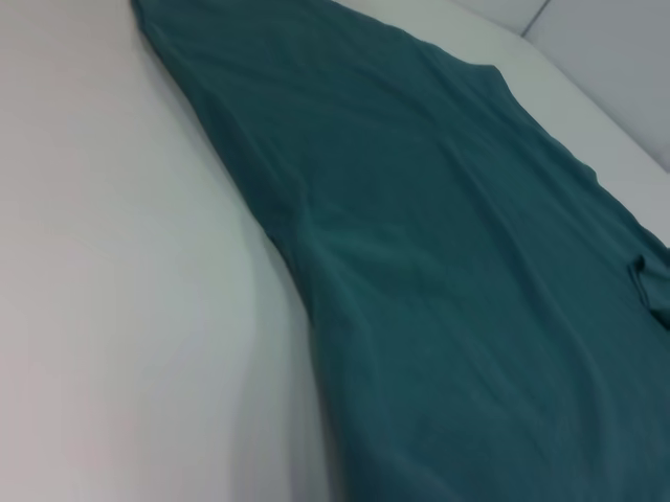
camera to the surface at x=630, y=238 distance pls
630 mm
Between the surface at x=615, y=345 and the surface at x=466, y=267, how far is it?
121 mm
Work out how much farther the surface at x=276, y=61 lies from the camera than the surface at x=466, y=267 does.
102 mm
Looking at this photo, what's the depth of the surface at x=615, y=345?
437 mm
The surface at x=465, y=359 and the surface at x=667, y=153: which of them is farther from the lens?
the surface at x=667, y=153
I'd like the distance from the camera to the surface at x=321, y=94.
511 mm
Distance, the surface at x=276, y=61 to the surface at x=465, y=359?
300 mm
distance the surface at x=321, y=94 and the surface at x=630, y=238
343 mm
